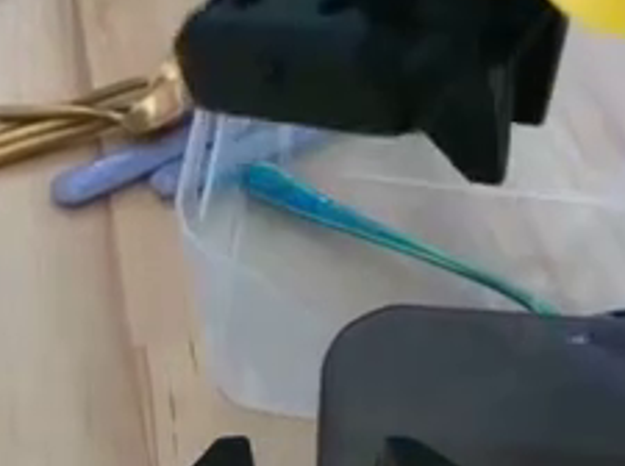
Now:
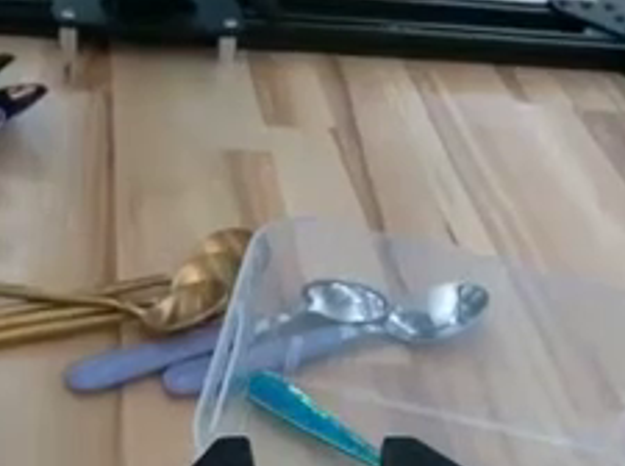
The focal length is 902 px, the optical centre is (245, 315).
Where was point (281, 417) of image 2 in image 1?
[278, 204]
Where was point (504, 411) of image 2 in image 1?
[514, 175]
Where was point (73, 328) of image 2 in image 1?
[50, 143]
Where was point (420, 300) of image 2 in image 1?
hidden
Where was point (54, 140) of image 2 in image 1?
out of view
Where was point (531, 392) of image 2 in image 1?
[542, 153]
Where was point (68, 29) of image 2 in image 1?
out of view
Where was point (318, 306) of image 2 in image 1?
hidden
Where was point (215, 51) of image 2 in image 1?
out of view
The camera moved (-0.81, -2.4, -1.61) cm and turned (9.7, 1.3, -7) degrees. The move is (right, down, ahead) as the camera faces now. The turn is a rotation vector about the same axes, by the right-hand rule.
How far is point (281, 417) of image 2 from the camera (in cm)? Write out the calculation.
Same point in image 1: (278, 204)
Lens distortion: small
Corrected for the turn = (278, 204) rotated by (-9.7, -1.3, 7) degrees = (261, 361)
Shift in y = 361 - 417 = -56 px
Pixels from centre = 361 - 315 = 46 px
Depth = (focal length * move down - pixels from centre * move ahead) / shift = (902 * (-2.4) - 46 * (-1.61)) / (-56) = (-2164.8 - (-74.06)) / (-56) = -2090.74 / (-56) = 37.3 cm
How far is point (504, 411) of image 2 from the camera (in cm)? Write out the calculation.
Same point in image 1: (514, 175)
Lens distortion: small
Corrected for the turn = (514, 175) rotated by (-9.7, -1.3, 7) degrees = (495, 361)
Shift in y = 361 - 411 = -50 px
Pixels from centre = 361 - 315 = 46 px
Depth = (focal length * move down - pixels from centre * move ahead) / shift = (902 * (-2.4) - 46 * (-1.61)) / (-50) = (-2164.8 - (-74.06)) / (-50) = -2090.74 / (-50) = 41.8 cm
